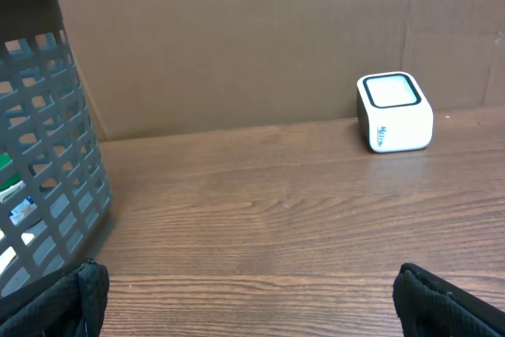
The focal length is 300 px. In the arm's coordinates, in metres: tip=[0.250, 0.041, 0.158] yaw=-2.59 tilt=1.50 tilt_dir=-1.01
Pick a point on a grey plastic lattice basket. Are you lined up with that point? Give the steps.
Grey plastic lattice basket: pixel (16, 101)
Where the gripper would land if lowered vertically: below the picture
Offset right in the picture ≈ -0.185 m
Offset up in the picture ≈ 0.174 m
Picture right, in the arm's axes = (cos(yaw), sin(yaw)) = (cos(-2.59), sin(-2.59)) = (-0.852, -0.524)
Picture up, in the arm's axes = (-sin(yaw), cos(yaw)) = (0.524, -0.852)
Move = offset right × picture right + offset up × picture up = -0.185 × (-0.852, -0.524) + 0.174 × (0.524, -0.852) = (0.249, -0.051) m
Goal = tip + move = (0.250, 0.041) + (0.249, -0.051) = (0.499, -0.010) m
Distance to move = √(0.249² + (-0.051)²) = 0.254 m
Lined up (within 0.02 m)? 0.254 ≥ 0.02, so no
